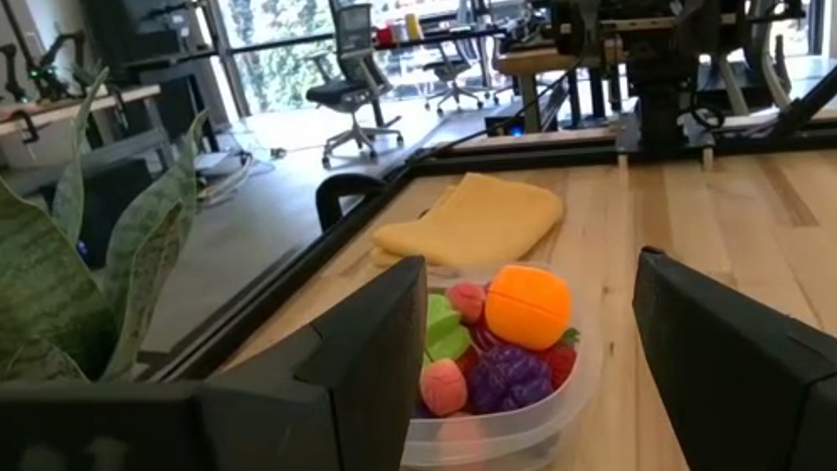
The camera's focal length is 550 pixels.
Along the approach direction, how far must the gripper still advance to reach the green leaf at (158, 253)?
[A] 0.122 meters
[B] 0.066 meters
A
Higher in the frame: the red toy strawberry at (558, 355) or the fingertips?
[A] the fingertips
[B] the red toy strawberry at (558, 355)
A
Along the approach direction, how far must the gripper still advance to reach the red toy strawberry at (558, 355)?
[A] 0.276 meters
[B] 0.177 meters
B
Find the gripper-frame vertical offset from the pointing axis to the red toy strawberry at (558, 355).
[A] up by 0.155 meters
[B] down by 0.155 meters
B
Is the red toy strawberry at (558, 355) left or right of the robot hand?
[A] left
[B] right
B
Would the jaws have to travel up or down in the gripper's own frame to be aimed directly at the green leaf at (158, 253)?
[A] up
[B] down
B
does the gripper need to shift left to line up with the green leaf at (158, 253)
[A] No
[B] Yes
B
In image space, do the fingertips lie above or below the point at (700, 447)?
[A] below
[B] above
B
